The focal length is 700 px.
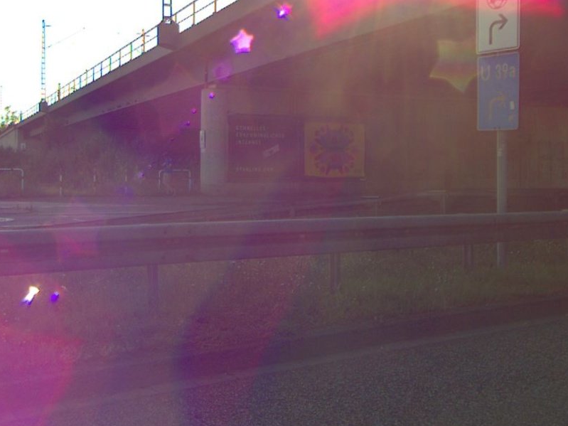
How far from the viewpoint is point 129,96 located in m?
45.2

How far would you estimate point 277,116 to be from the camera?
105 ft

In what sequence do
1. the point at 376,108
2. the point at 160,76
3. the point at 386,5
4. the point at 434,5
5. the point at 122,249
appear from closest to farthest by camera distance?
the point at 122,249 < the point at 434,5 < the point at 386,5 < the point at 376,108 < the point at 160,76

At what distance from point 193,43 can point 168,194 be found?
7.18 m

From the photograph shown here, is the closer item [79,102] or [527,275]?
[527,275]

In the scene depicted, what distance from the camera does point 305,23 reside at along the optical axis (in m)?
23.6

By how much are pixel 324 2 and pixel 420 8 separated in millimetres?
5177

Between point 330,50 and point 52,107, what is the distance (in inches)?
1969

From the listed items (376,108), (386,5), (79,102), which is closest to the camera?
(386,5)

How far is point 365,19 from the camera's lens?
807 inches

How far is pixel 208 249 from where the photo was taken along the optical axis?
18.2 ft

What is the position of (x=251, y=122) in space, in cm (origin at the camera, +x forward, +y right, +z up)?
(3125, -147, 385)

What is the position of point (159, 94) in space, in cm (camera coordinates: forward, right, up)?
(4110, -743, 680)

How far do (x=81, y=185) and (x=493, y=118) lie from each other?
23.3 m

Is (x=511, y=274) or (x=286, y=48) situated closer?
(x=511, y=274)

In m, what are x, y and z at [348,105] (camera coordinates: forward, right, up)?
(34.36, 3.03, 4.98)

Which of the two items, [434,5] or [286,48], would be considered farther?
[286,48]

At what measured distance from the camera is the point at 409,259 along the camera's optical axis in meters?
8.91

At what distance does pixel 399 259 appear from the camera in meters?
9.00

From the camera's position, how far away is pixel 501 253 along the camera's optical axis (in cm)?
976

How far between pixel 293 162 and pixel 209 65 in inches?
228

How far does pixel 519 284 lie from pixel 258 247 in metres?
2.99

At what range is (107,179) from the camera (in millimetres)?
28101
